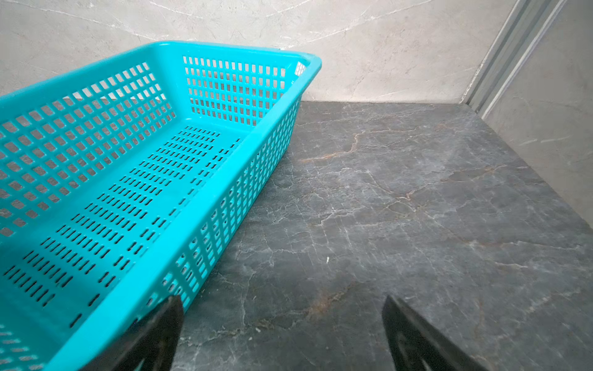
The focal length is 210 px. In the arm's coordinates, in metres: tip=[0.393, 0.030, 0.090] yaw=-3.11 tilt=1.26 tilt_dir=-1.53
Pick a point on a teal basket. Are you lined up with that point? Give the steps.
Teal basket: pixel (145, 144)
Going straight down, the gripper lands at: (289, 344)
Offset right in the picture ≈ -0.207 m
Offset up in the picture ≈ 0.219 m
Picture right, in the arm's axes = (cos(yaw), sin(yaw)) = (cos(-3.11), sin(-3.11)) = (-1.000, -0.032)
Picture up, in the arm's axes = (-sin(yaw), cos(yaw)) = (0.032, -1.000)
Move = offset right * picture right + offset up * picture up = -0.207 * (-1.000, -0.032) + 0.219 * (0.032, -1.000) = (0.214, -0.212) m
Goal = tip + move = (0.393, 0.030) + (0.214, -0.212) = (0.607, -0.182) m
Distance to move = sqrt(0.214^2 + (-0.212)^2) = 0.301 m
Lined up (within 0.02 m)? 0.301 >= 0.02, so no
